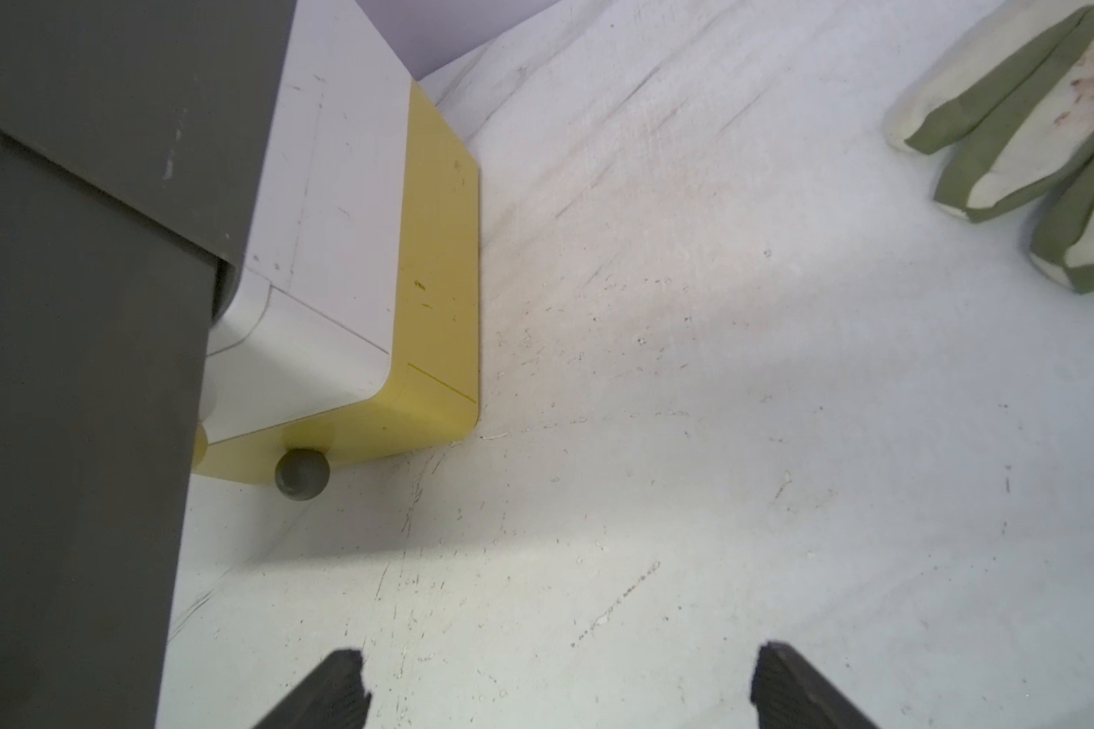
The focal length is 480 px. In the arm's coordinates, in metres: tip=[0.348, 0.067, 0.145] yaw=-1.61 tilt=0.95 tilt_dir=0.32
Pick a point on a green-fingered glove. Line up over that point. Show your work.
Green-fingered glove: pixel (1092, 96)
Spot straight below the gripper: (692, 644)
Gap right in the picture ≈ 0.179 m
Gap up in the picture ≈ 0.189 m
Picture right, in the arm's axes = (cos(yaw), sin(yaw)) = (cos(-1.61), sin(-1.61)) = (-0.039, -0.999)
Picture up, in the arm's axes = (-sin(yaw), cos(yaw)) = (0.999, -0.039)
Move = gap right * picture right + gap up * picture up = 0.179 * (-0.039, -0.999) + 0.189 * (0.999, -0.039) = (0.182, -0.186) m
Target = tip + move = (0.348, 0.067) + (0.182, -0.186) = (0.530, -0.119) m
Length of the move = sqrt(0.182^2 + (-0.186)^2) = 0.260 m
Lined up to begin with (within 0.02 m)? 0.260 >= 0.02, so no
